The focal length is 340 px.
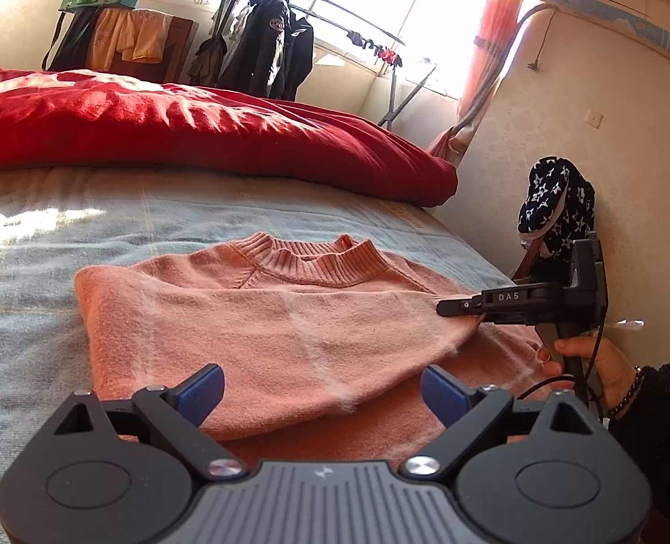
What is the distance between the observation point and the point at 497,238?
1.617 meters

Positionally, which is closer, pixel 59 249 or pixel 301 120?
pixel 59 249

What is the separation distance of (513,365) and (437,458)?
339 mm

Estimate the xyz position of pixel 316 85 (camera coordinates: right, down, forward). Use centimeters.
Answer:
(-13.1, -141.6, 225.6)

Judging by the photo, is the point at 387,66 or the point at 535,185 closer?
the point at 535,185

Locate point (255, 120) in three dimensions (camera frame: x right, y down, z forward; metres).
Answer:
(-0.137, -0.268, 0.535)

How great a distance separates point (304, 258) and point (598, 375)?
13.49 inches

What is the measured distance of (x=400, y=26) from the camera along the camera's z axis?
2219 millimetres

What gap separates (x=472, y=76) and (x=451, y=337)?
190.3 cm

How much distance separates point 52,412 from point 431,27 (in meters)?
2.926

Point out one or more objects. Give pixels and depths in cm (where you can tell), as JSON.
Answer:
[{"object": "bulky red quilt", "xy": [191, 125], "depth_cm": 44.0}, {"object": "blue bed cover", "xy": [34, 265]}, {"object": "pink knit sweater", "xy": [255, 327], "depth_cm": 23.4}, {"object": "star-patterned cloth", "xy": [557, 201], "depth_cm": 103.0}]

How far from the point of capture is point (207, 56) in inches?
54.48

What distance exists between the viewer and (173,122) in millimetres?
423

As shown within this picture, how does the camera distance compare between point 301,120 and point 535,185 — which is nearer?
point 301,120

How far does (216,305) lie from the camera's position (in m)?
0.237

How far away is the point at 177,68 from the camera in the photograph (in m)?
1.284

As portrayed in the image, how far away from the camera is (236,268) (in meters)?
0.298

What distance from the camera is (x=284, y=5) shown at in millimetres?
1097
